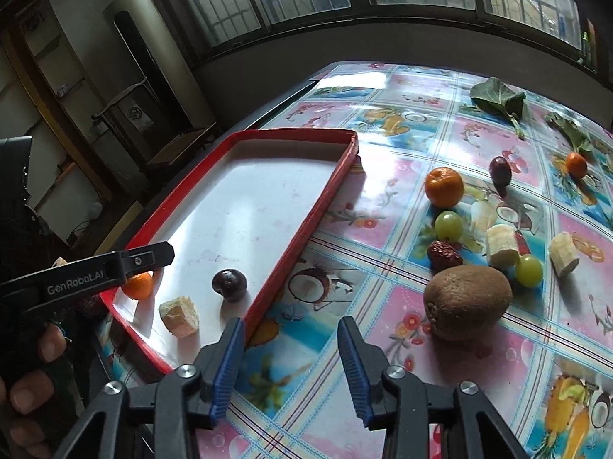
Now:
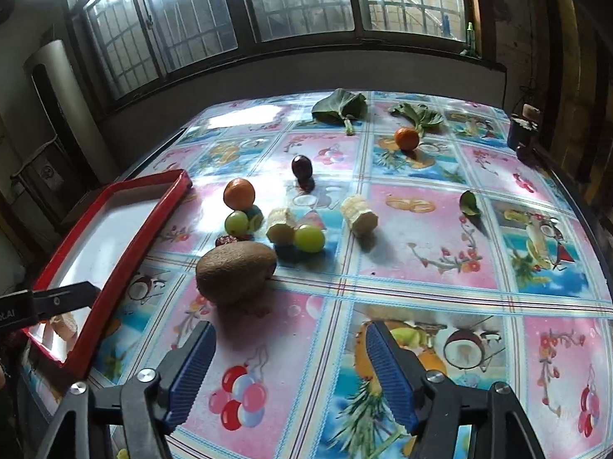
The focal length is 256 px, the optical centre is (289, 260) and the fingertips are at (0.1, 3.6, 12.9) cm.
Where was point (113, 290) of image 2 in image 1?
[277, 283]
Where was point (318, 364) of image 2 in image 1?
[522, 416]
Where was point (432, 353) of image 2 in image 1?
[586, 412]
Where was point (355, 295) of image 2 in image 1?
[556, 345]
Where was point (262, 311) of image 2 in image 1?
[483, 351]
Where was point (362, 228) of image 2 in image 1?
[566, 270]
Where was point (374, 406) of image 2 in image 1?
[546, 456]
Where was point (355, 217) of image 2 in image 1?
[567, 260]
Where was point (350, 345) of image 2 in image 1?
[546, 398]
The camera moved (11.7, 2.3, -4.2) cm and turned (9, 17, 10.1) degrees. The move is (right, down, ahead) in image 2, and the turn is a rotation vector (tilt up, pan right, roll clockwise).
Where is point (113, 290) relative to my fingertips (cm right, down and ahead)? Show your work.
Match in image 1: (277, 283)
Lens distortion: too large to triangulate
Estimated depth ~ 20.8 cm
Right of the camera ~ -17.4 cm
Down from the camera ~ 3.0 cm
From the fingertips = (right, down, depth) - fingertips = (-17.4, 3.0, 20.8) - (0.1, 3.6, 12.9) = (-17.5, -0.6, 7.9) cm
Between the fingers? no
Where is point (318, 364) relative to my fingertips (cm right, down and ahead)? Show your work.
Match in image 1: (522, 416)
Lens distortion: too large to triangulate
Estimated depth ~ 15.5 cm
Right of the camera ~ 1.8 cm
Down from the camera ~ 6.8 cm
From the fingertips = (right, down, depth) - fingertips = (1.8, 6.8, 15.5) - (0.1, 3.6, 12.9) = (1.7, 3.2, 2.6) cm
Between the fingers? no
